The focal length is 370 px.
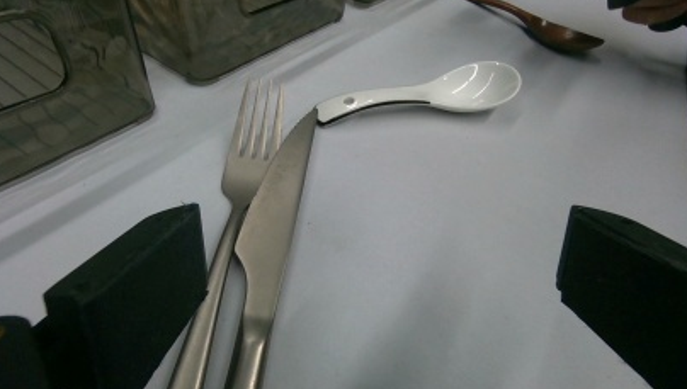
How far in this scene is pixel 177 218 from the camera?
2.97 inches

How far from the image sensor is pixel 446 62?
281mm

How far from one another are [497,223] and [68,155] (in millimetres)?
202

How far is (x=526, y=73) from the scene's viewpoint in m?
0.29

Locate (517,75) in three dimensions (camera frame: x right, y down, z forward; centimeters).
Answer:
(11.1, -7.6, 23.3)

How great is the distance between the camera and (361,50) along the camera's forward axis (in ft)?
0.89

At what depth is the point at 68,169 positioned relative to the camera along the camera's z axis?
16.2cm

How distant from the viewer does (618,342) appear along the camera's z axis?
71mm

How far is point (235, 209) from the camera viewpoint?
6.17 inches

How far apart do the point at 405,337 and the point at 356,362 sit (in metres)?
0.02

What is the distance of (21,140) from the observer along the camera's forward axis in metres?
0.14

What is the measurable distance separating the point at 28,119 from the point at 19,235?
4.4cm

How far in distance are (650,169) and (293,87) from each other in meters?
0.23

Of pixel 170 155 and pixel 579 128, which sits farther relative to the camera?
pixel 579 128

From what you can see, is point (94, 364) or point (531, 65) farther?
point (531, 65)

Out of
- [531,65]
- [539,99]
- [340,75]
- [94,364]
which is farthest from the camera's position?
[531,65]

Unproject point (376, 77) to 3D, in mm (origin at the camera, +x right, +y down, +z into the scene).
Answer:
(23, -80, 251)

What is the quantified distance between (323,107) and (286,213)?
75 mm

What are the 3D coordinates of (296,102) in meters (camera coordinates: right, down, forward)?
(-0.028, -0.054, 0.218)

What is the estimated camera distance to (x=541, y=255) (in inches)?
6.74

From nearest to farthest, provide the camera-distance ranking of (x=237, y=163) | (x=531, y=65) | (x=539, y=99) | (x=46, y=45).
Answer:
(x=46, y=45)
(x=237, y=163)
(x=539, y=99)
(x=531, y=65)

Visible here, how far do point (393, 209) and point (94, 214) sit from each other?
12.7 cm

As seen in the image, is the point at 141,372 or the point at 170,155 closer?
the point at 141,372
